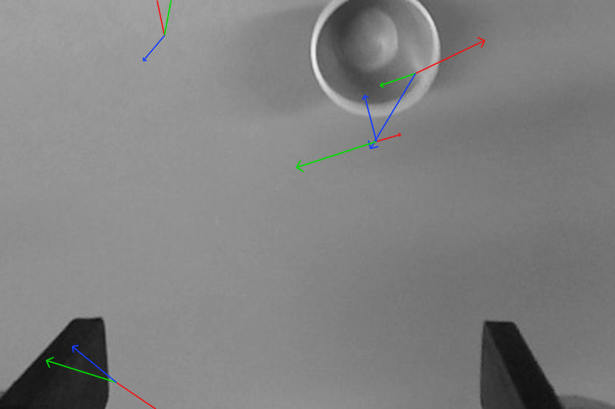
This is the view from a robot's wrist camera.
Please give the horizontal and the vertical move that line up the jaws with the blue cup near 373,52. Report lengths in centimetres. Right 4.0 centimeters and up 8.5 centimeters.
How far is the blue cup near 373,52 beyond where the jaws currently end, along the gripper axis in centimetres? 33.1 centimeters.
